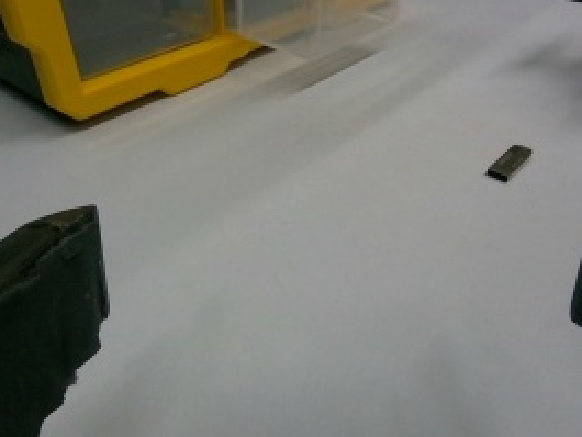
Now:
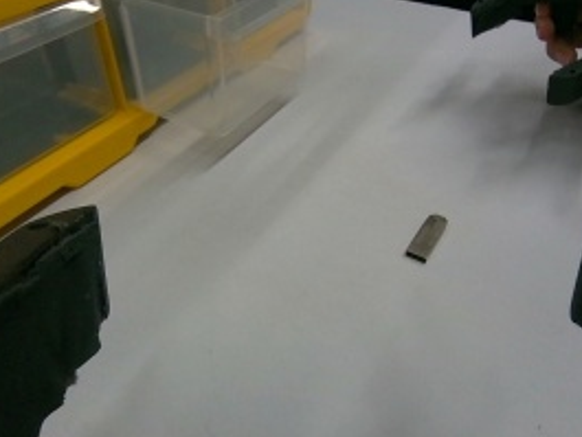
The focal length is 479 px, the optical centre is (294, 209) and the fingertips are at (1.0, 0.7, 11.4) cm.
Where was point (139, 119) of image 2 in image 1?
[235, 44]
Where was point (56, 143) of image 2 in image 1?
[157, 51]
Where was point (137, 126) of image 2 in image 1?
[231, 51]
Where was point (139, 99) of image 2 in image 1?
[237, 27]
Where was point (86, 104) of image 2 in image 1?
[187, 28]
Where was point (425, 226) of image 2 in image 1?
[508, 152]
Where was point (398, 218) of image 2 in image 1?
[481, 146]
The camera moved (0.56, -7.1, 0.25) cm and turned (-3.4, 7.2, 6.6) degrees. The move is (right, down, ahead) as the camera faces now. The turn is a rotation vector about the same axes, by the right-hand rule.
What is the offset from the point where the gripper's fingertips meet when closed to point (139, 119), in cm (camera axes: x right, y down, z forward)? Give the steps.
In image 1: (235, 44)
Lens distortion: small
Without the rotation = (235, 44) rotated by (3.4, -7.2, -6.6) degrees = (149, 19)
Parallax in y = 19 − 119 = -100 px
Pixels from centre = 19 − 209 = -190 px
Depth = (focal length × move down − pixels from centre × move ahead) / parallax = (479 × (-7.1) − (-190) × 0.25) / (-100) = (-3400.9 − (-47.5)) / (-100) = -3353.4 / (-100) = 33.5 cm
Right of the camera = (x − centre x) × depth / focal length = (139 − 294) × 33.5 / 479 = -10.8 cm
Down from the camera = (y − centre y) × depth / focal length = (119 − 209) × 33.5 / 479 = -6.3 cm
From the fingertips = (right, down, depth) − fingertips = (-10.8, -6.3, 33.5) − (1.0, 0.7, 11.4) = (-11.8, -7.0, 22.1) cm
Between the fingers? no
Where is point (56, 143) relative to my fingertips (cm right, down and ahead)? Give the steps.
In image 1: (157, 51)
Lens distortion: small
Without the rotation = (157, 51) rotated by (3.4, -7.2, -6.6) degrees = (65, 32)
Parallax in y = 32 − 143 = -111 px
Pixels from centre = 32 − 209 = -177 px
Depth = (focal length × move down − pixels from centre × move ahead) / parallax = (479 × (-7.1) − (-177) × 0.25) / (-111) = (-3400.9 − (-44.25)) / (-111) = -3356.65 / (-111) = 30.2 cm
Right of the camera = (x − centre x) × depth / focal length = (56 − 294) × 30.2 / 479 = -15.0 cm
Down from the camera = (y − centre y) × depth / focal length = (143 − 209) × 30.2 / 479 = -4.2 cm
From the fingertips = (right, down, depth) − fingertips = (-15.0, -4.2, 30.2) − (1.0, 0.7, 11.4) = (-16.0, -4.9, 18.8) cm
Between the fingers? no
